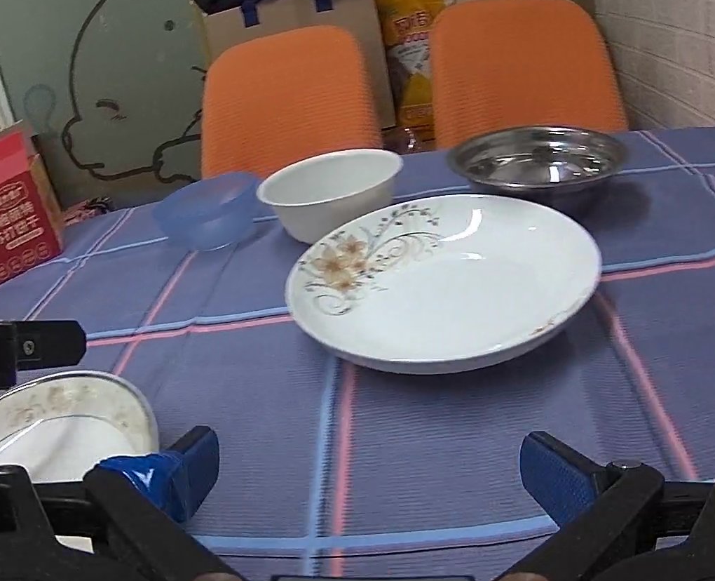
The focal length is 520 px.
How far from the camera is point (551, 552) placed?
0.061m

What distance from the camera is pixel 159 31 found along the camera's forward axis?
4.470ft

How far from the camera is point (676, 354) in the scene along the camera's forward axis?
0.749ft

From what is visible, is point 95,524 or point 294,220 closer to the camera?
point 95,524

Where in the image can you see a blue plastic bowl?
[205,215]

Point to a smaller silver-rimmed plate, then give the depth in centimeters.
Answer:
[25, 446], 24.3 centimeters

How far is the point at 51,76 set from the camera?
1440 mm

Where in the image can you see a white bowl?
(331, 194)

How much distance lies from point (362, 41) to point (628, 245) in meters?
1.002

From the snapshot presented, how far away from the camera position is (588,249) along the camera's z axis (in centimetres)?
27.5

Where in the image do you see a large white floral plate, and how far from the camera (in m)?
[446,285], 0.324 m

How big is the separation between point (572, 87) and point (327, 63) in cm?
46.2

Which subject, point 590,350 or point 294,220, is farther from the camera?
point 294,220

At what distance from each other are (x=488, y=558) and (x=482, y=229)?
23.3cm

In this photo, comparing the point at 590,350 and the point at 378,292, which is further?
the point at 378,292

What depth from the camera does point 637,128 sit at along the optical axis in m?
1.092

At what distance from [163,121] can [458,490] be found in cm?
160.4

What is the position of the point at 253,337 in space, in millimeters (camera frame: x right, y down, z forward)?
(-65, 29, 320)

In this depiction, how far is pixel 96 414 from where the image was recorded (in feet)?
0.813

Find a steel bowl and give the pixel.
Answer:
[541, 158]

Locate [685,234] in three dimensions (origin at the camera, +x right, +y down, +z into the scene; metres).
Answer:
(0.233, -0.042, 0.320)

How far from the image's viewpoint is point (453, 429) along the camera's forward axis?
0.226m
